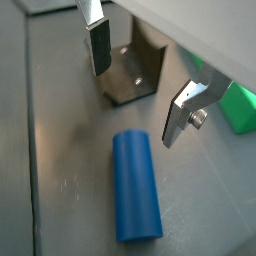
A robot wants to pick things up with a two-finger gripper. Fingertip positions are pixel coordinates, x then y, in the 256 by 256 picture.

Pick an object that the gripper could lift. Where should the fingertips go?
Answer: [[105, 188], [161, 183]]

